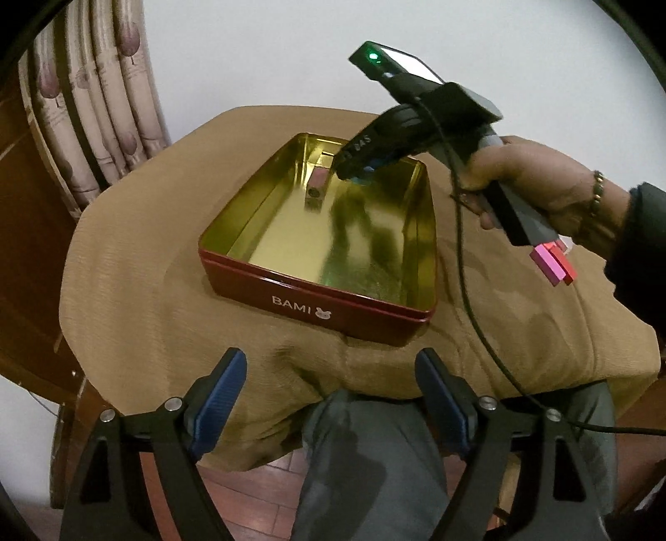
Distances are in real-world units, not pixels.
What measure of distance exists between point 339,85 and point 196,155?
0.385 m

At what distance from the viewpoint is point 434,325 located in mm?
200

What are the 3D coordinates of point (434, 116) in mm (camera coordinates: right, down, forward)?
(64, -99, 124)

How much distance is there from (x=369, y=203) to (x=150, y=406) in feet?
0.987

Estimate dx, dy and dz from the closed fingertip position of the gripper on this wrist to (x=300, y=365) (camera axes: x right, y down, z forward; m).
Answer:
(-0.020, 0.025, 0.041)

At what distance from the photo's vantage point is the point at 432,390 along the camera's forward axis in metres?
0.087

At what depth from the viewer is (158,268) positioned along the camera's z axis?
0.706ft

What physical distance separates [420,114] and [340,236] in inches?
5.77

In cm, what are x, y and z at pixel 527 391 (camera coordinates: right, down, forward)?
(17.6, 9.9, 16.2)

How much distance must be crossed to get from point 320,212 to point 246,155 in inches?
7.82

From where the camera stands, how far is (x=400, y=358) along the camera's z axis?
17.9cm

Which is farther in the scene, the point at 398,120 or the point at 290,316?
the point at 290,316

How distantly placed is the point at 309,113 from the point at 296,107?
7.2cm

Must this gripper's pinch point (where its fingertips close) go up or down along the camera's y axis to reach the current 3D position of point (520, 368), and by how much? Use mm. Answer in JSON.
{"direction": "down", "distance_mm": 45}

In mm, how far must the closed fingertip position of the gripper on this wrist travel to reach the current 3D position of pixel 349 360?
53

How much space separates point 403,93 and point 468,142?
0.182ft

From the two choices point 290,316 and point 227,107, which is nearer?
point 290,316

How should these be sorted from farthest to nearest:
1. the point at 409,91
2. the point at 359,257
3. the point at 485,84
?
the point at 485,84 → the point at 359,257 → the point at 409,91

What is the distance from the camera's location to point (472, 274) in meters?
0.236

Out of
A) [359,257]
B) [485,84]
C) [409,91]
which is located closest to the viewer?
[409,91]

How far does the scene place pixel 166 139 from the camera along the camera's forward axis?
2.217 feet

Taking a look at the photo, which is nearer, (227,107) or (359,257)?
(359,257)

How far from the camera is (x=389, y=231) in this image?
0.869 ft

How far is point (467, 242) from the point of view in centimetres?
26.4

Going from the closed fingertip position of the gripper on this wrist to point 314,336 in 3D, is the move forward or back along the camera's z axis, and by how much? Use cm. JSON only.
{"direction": "forward", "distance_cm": 4.9}

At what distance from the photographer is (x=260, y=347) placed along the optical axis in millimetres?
172

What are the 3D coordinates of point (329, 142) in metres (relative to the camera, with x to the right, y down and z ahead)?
(0.000, -0.168, 0.285)
